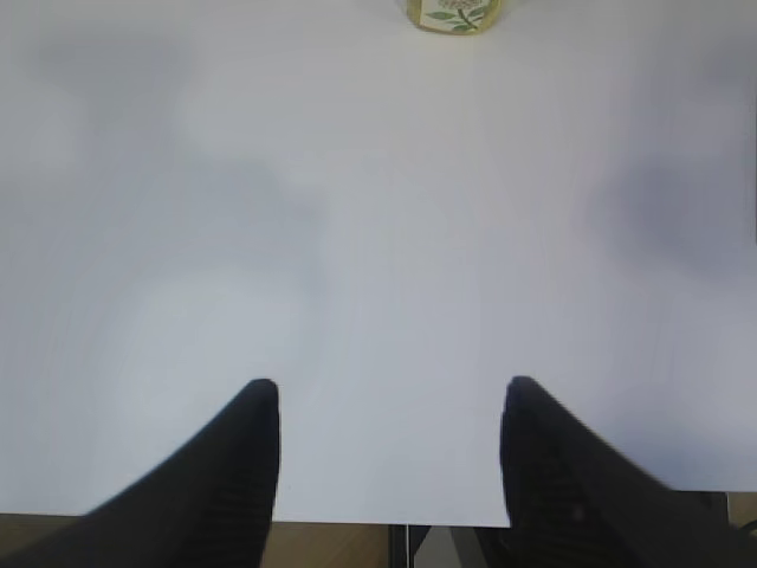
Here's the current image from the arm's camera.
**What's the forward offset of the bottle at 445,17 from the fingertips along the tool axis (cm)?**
That'd be 29.2 centimetres.

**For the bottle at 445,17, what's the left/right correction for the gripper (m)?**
It's 0.037 metres right.

